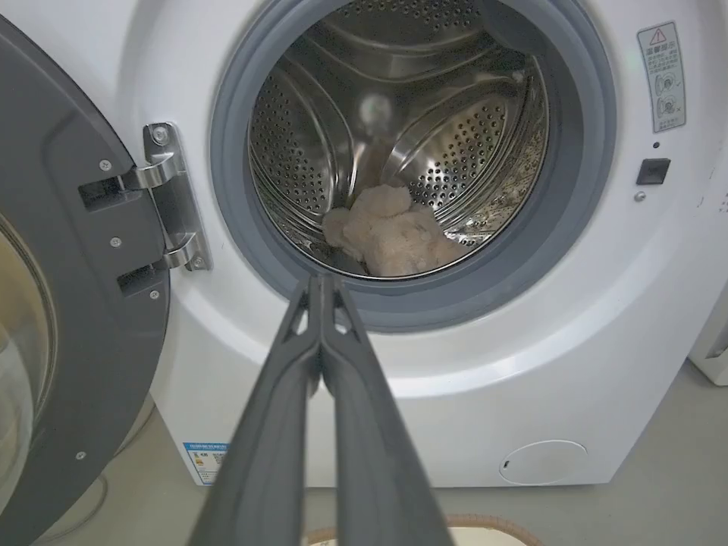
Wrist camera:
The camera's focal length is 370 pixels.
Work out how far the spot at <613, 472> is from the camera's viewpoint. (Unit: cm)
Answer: about 54.4 cm
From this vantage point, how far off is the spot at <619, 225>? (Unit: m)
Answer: about 0.355 m
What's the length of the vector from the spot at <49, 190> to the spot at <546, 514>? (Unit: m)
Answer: about 0.697 m
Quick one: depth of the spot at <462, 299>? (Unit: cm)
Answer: about 39.9 cm
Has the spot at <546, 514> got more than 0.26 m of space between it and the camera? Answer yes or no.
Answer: yes
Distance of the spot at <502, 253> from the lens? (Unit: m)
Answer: about 0.416 m
